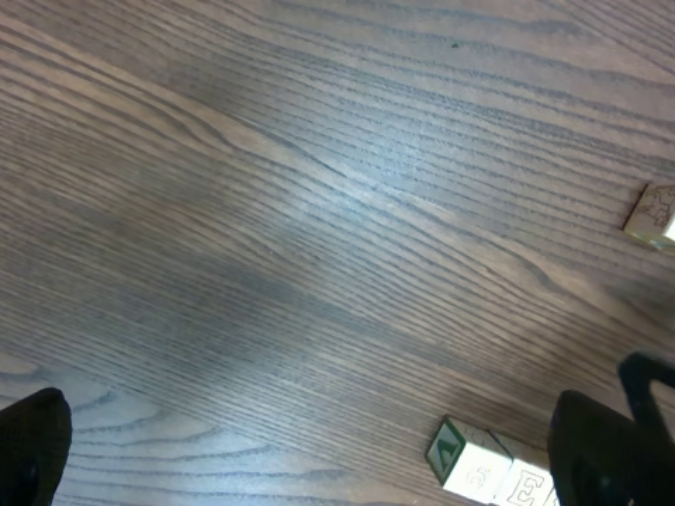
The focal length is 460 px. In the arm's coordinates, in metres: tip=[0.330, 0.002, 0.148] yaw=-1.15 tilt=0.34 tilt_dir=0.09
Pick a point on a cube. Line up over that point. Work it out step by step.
Cube: at (528, 487)
Spot straight below the gripper: (269, 276)
Gap right in the image ≈ 0.142 m
Gap up in the image ≈ -0.115 m
Image right, in the arm's axes = (cos(yaw), sin(yaw)) = (cos(-1.15), sin(-1.15)) = (0.408, -0.913)
Image up, in the arm's axes = (-sin(yaw), cos(yaw)) = (0.913, 0.408)
Move = gap right × image right + gap up × image up = 0.142 × (0.408, -0.913) + (-0.115) × (0.913, 0.408) = (-0.047, -0.177) m
New position = tip + move = (0.330, 0.002) + (-0.047, -0.177) = (0.283, -0.175) m
Length of the move = √((-0.047)² + (-0.177)²) = 0.183 m
Lined up already (within 0.02 m)? 0.183 ≥ 0.02, so no
